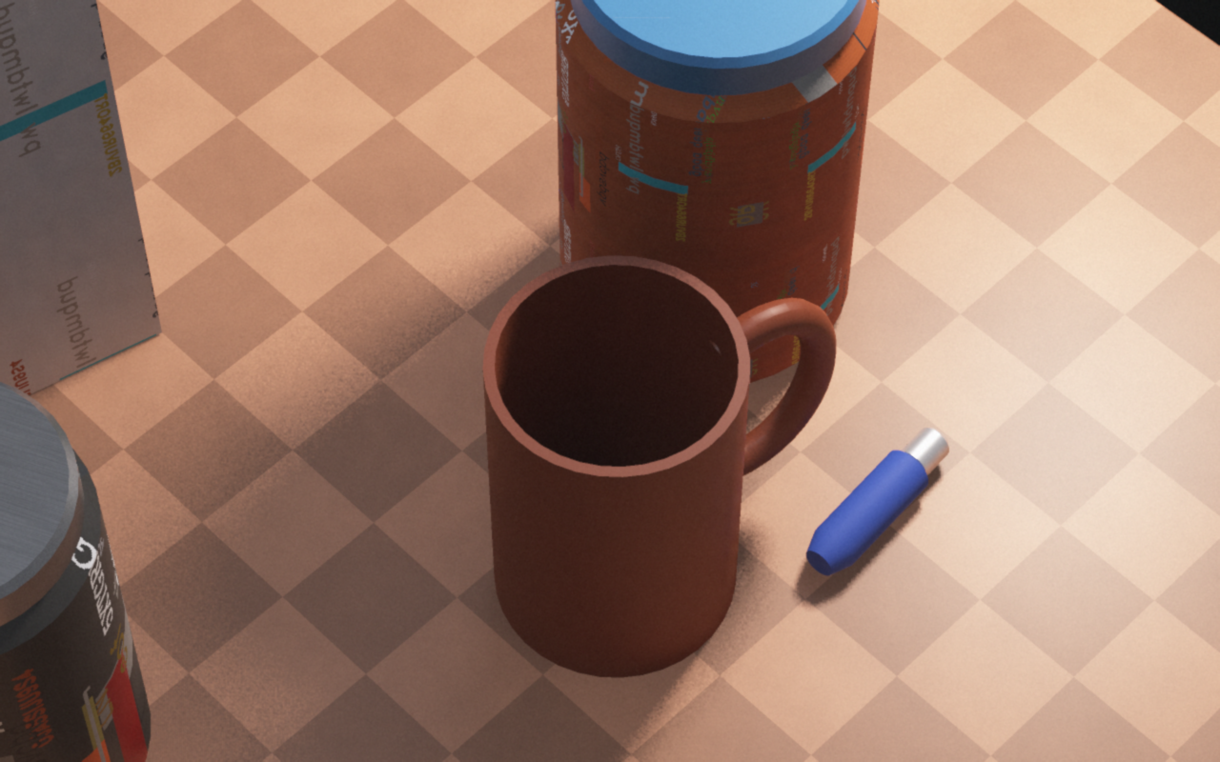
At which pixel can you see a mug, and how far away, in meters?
[625, 402], 0.903 meters

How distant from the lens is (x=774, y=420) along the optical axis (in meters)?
0.907

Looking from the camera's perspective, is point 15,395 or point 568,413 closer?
point 15,395

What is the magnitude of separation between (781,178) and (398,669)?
0.173 meters

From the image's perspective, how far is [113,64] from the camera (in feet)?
3.352

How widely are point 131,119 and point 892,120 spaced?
237mm

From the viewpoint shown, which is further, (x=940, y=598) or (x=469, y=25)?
(x=469, y=25)

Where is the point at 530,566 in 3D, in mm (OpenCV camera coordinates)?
(-21, 50, 867)

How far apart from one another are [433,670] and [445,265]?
0.455 ft

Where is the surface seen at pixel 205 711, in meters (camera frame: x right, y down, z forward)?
(-0.111, 0.091, 0.894)

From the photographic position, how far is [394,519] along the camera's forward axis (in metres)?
0.929

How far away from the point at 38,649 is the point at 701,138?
0.217 meters

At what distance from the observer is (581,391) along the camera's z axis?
0.897m

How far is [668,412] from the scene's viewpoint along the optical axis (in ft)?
2.958

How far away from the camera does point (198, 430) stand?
0.945 m

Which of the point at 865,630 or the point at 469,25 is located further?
the point at 469,25

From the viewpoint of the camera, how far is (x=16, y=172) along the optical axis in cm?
87.3

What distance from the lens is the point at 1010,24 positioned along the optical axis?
1.031 m
